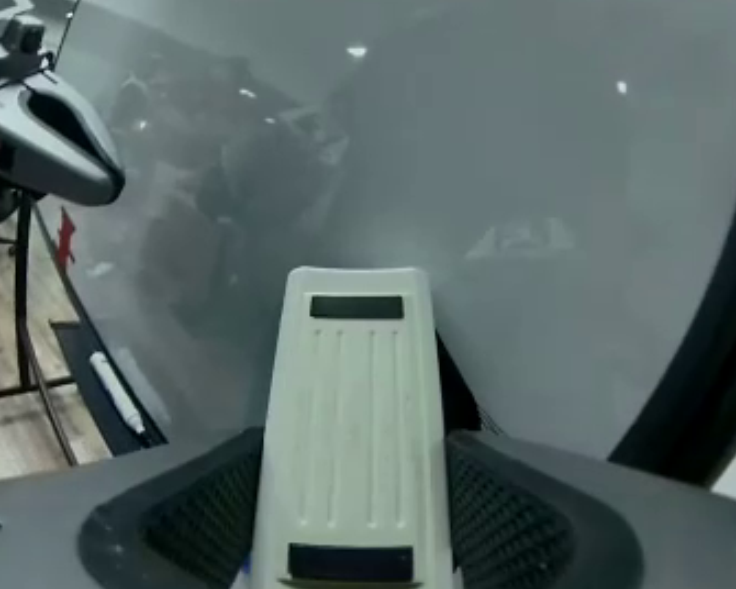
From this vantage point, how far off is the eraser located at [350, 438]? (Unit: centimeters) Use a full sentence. The picture puts the eraser located at [350, 438] at a depth of 9.1 cm.
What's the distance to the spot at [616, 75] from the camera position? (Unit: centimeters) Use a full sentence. From the lens, the spot at [616, 75] is about 10.2 cm away.
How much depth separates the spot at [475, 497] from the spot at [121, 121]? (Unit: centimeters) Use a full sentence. The range offset of the spot at [121, 121] beyond the spot at [475, 497] is 21.3 cm.
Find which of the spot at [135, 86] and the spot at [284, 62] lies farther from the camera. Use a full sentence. For the spot at [135, 86] versus the spot at [284, 62], the deeper object is the spot at [135, 86].
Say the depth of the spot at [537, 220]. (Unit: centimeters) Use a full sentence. The spot at [537, 220] has a depth from the camera of 12.5 cm.
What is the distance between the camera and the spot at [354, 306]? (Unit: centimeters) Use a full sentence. The depth of the spot at [354, 306] is 10.8 cm.
